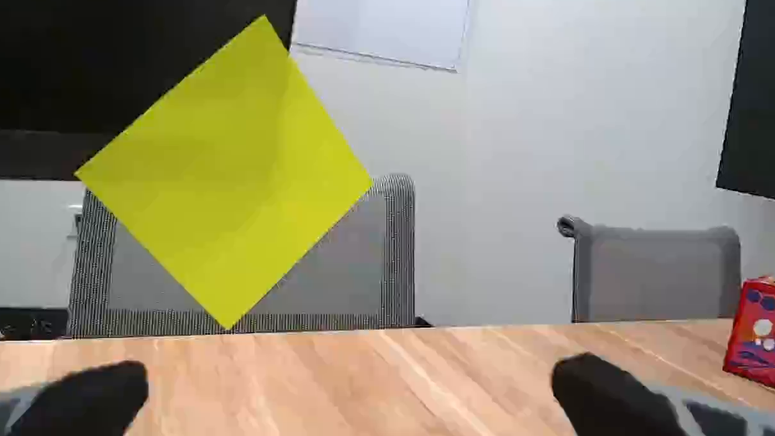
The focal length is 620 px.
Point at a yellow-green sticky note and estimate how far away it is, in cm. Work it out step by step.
Position in the image: (236, 169)
Edges: (149, 252), (320, 102)
Apparent span = √((320 − 149)² + (252 − 102)²) = 227 px
Real span ≈ 7.6 cm
Depth = focal length × real span / apparent span = 620 × 7.6 / 227 = 20.8 cm
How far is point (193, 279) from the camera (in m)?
0.21
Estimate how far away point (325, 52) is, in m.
2.46
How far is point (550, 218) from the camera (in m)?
2.01
